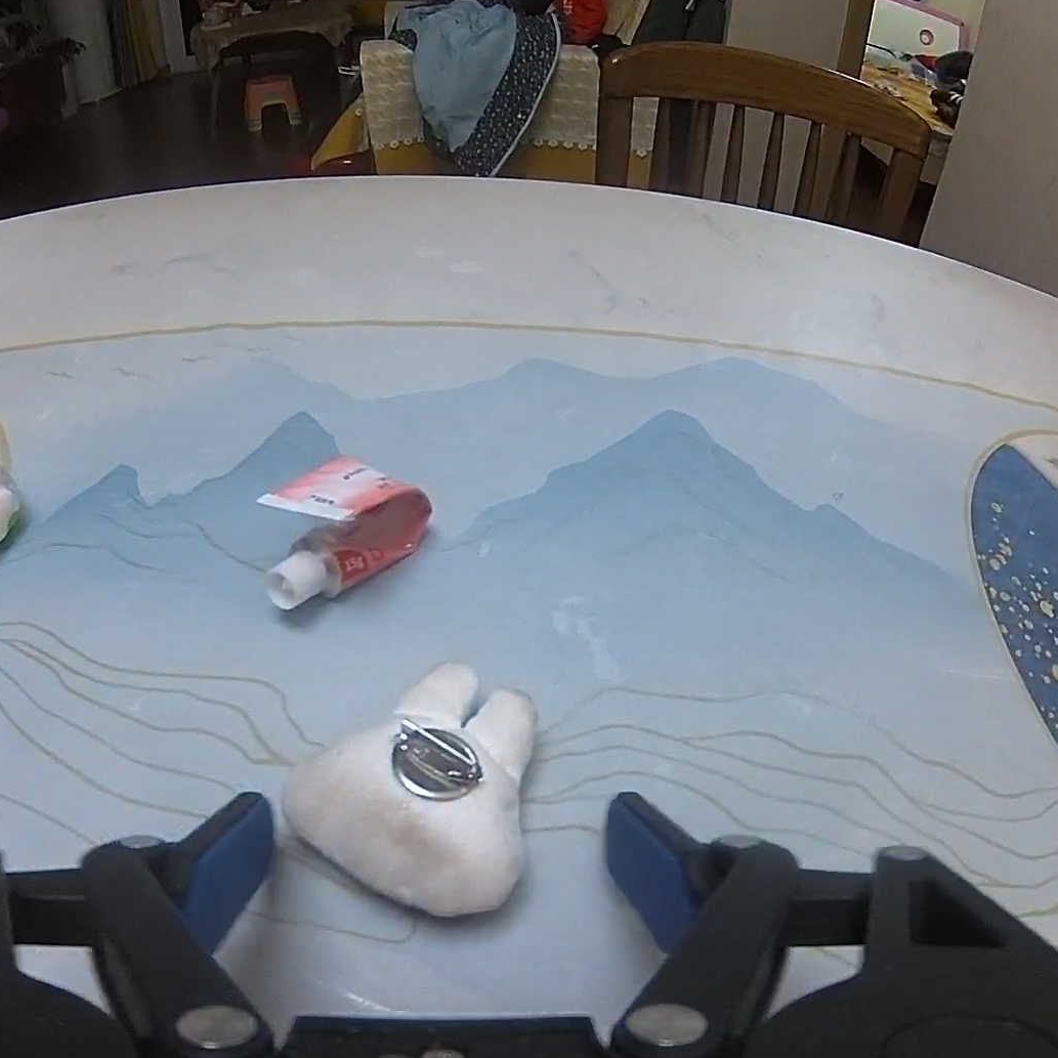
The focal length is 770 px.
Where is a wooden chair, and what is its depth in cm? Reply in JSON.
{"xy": [762, 80], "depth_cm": 69.5}
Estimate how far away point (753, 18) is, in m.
1.26
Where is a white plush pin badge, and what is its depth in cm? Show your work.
Location: (421, 801)
Opposite edges: (339, 738), (523, 830)
Size in pixels = sqrt((523 - 339)^2 + (830 - 738)^2) = 206 px
Actual size ≈ 4.4 cm
Depth = focal length * actual size / size in pixels = 770 * 4.4 / 206 = 16.4 cm
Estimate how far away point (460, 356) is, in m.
0.29
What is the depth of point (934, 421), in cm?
27.5
